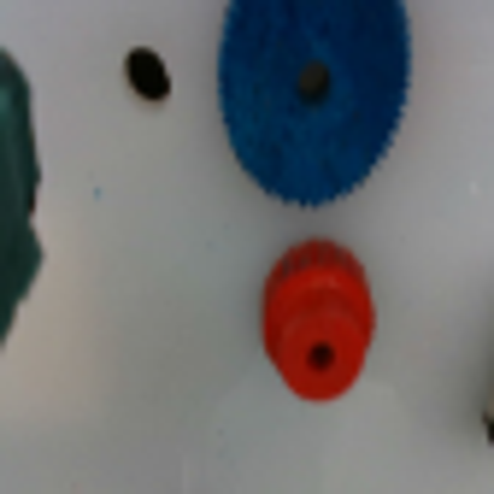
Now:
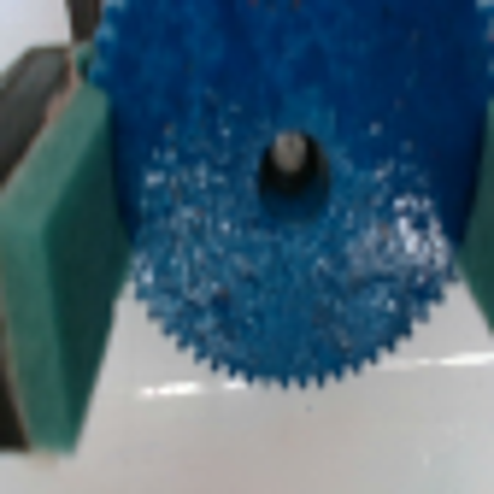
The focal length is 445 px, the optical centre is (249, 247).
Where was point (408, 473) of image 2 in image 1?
out of view
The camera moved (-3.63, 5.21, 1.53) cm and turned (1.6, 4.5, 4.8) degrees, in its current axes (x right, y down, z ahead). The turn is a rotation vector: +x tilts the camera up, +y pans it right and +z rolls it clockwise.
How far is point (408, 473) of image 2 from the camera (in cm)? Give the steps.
In image 1: out of view, so can't triangulate
Depth by eye: about 42.2 cm
